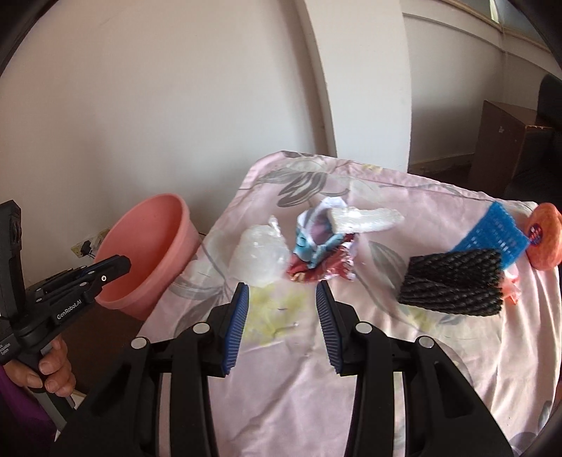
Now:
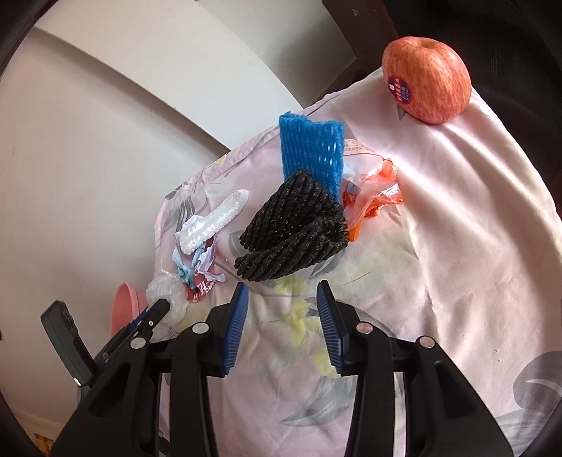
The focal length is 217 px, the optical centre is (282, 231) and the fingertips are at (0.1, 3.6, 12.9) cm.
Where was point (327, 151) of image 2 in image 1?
[513, 248]
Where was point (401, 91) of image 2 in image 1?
[536, 236]
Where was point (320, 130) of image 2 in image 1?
[518, 236]
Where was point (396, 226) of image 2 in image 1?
[497, 316]
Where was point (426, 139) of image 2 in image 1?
[528, 274]
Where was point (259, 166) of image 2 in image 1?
[415, 204]
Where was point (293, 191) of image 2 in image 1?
[490, 260]
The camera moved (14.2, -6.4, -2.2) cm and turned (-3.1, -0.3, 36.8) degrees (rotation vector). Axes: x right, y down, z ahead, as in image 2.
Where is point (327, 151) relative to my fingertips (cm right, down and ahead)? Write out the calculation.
Same point in image 1: (513, 248)
Lens distortion: too large to triangulate
Estimated depth ≈ 12.2 cm
Right of the camera ≈ 2.7 cm
Down from the camera ≈ -4.8 cm
From the fingertips = (right, down, depth) - fingertips = (2.7, -4.8, 12.2) - (0.1, 3.6, 12.9) = (2.6, -8.4, -0.7) cm
Between the fingers? no
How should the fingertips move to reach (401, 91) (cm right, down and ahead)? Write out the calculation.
Same point in image 1: (536, 236)
Lens distortion: too large to triangulate
Estimated depth ≈ 12.6 cm
Right of the camera ≈ 9.5 cm
Down from the camera ≈ -11.2 cm
From the fingertips = (right, down, depth) - fingertips = (9.5, -11.2, 12.6) - (0.1, 3.6, 12.9) = (9.4, -14.8, -0.3) cm
Between the fingers? no
